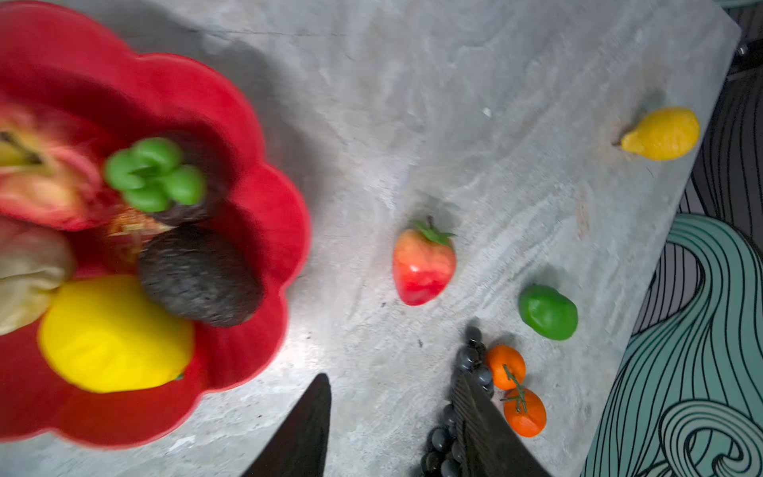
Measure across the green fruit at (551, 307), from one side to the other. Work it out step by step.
Actual size ~ 4.5 cm
Opposite edges: (535, 331), (561, 293)
Size in pixels = sqrt((561 - 535)**2 + (331 - 293)**2) = 46 px
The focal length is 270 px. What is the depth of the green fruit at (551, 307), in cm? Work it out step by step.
Distance = focal length * actual size / size in pixels = 270 * 4.5 / 46 = 26.4 cm
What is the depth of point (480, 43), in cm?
26.7
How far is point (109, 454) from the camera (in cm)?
22.5
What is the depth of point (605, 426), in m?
0.42
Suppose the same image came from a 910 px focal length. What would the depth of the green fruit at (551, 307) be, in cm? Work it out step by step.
Distance = focal length * actual size / size in pixels = 910 * 4.5 / 46 = 89.0 cm
